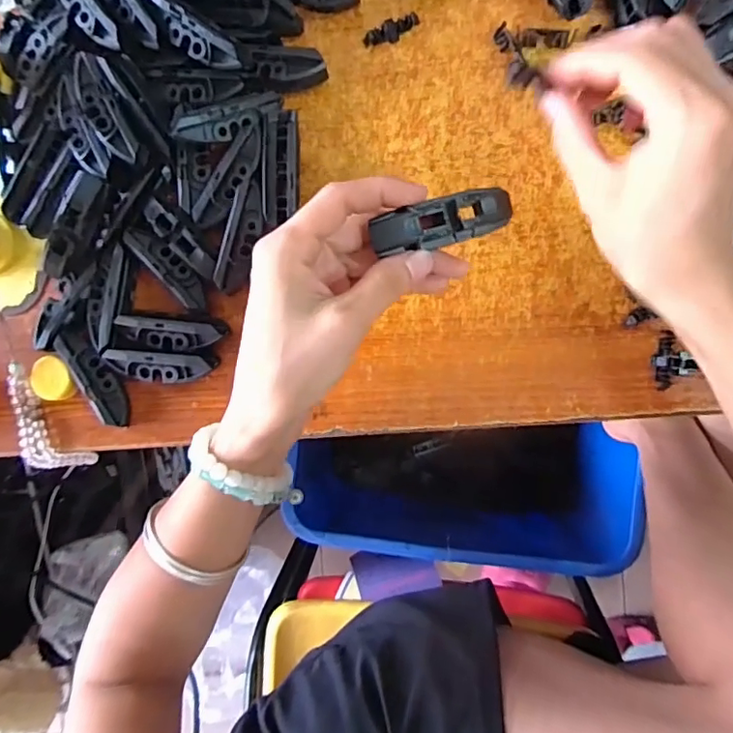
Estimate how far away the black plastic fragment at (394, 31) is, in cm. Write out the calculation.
Opposite edges: (365, 47), (417, 14)
True span: about 3.9 cm
Span in pixels = sqrt((417 - 365)^2 + (47 - 14)^2) = 62 px
Focal length: about 550 px
Depth = focal length * true span / span in pixels = 550 * 3.9 / 62 = 34.6 cm
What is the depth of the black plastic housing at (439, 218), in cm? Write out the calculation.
Opposite edges: (370, 243), (511, 202)
True span: about 6.9 cm
Span in pixels = sqrt((511 - 370)^2 + (243 - 202)^2) = 147 px
Depth = focal length * true span / span in pixels = 550 * 6.9 / 147 = 25.8 cm
